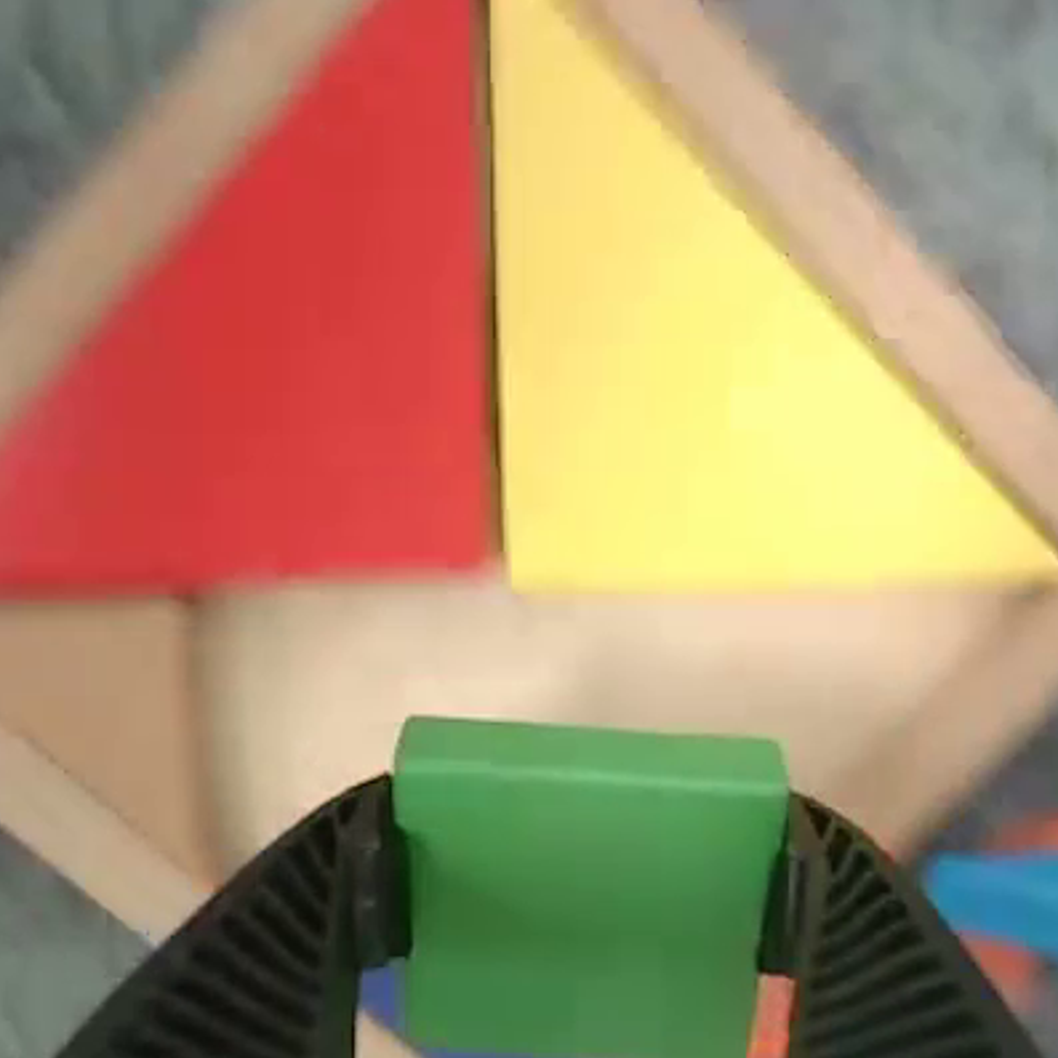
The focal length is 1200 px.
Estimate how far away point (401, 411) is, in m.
0.136
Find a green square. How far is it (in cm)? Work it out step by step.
Pixel: (590, 864)
Edges: (412, 882), (763, 905)
Apparent span = sqrt((763 - 412)^2 + (905 - 882)^2) = 352 px
Actual span: about 3.5 cm
Depth = focal length * actual span / apparent span = 1200 * 3.5 / 352 = 11.9 cm
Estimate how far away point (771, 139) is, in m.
0.134
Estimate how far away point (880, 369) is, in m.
0.139
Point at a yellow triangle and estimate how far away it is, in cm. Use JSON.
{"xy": [710, 435], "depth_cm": 14.0}
